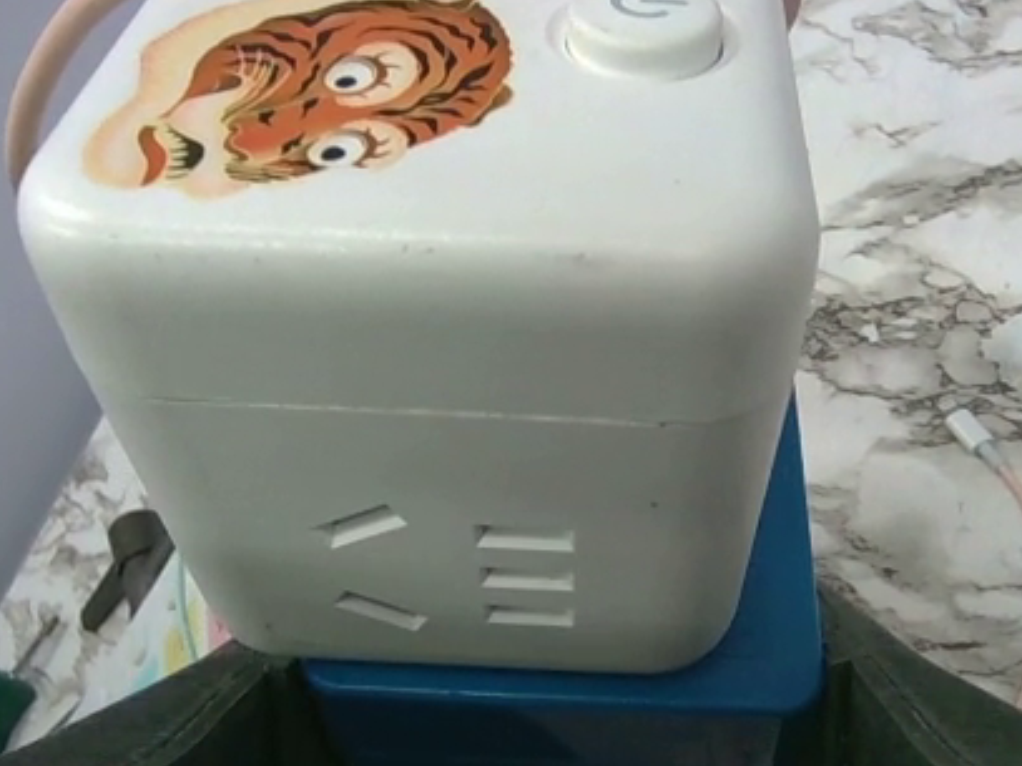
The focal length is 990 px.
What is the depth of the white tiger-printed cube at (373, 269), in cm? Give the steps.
Real span: about 5.3 cm
Edge pixels: (33, 269), (814, 269)
Span in the image = 814 - 33 = 781 px
Depth = focal length * real span / span in the image = 990 * 5.3 / 781 = 6.7 cm
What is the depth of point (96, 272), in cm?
6.4
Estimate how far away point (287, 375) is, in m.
0.069
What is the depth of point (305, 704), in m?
0.111
